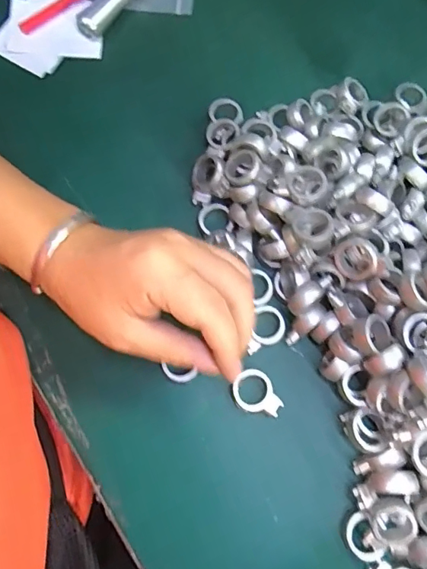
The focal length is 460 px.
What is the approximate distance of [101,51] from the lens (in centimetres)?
37.5

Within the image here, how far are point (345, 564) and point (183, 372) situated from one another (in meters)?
0.151

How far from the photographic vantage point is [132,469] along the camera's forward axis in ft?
1.041

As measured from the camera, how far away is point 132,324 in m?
0.238

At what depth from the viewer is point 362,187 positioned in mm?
298

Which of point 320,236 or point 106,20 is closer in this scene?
point 320,236

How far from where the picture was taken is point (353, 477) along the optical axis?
0.305 m

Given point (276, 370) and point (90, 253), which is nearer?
point (90, 253)

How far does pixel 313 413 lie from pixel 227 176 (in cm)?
17.4

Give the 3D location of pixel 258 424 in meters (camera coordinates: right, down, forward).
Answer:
(0.031, 0.095, 0.323)

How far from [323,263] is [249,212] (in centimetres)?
6.2

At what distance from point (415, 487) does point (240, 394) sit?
115 millimetres

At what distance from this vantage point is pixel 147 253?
22.6 centimetres

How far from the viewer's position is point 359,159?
12.62 inches

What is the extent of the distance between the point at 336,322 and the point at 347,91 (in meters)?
0.186

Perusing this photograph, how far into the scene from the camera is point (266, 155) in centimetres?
31.8

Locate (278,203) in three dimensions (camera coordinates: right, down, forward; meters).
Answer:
(0.044, -0.054, 0.302)

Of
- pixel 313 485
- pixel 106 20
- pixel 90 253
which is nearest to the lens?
pixel 90 253

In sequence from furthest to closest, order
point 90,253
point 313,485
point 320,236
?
point 313,485
point 320,236
point 90,253

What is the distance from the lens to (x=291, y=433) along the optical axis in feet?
1.045

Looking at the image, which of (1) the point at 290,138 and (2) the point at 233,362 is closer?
(2) the point at 233,362

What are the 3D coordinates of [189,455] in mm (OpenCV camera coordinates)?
(-16, 115, 321)

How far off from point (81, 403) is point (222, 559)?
0.134 meters
